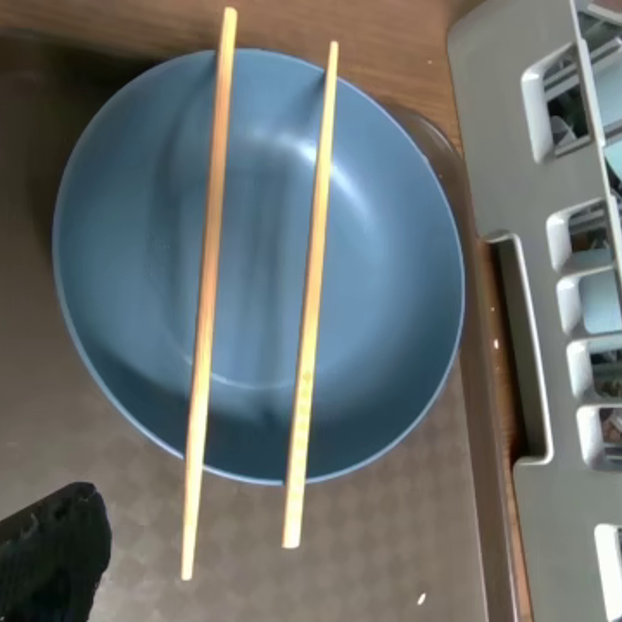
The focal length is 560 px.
How far apart sideways are the gripper tips and the light-blue bowl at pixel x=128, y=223, and in what direction? A rough figure will do. Write numbers in words.
Answer:
left: eleven centimetres
Ignoring left-right and up-down, how far ahead of the fingers along the approach axis is the light-blue bowl? A rough figure will do. Write numbers in words.
Answer:
eighteen centimetres
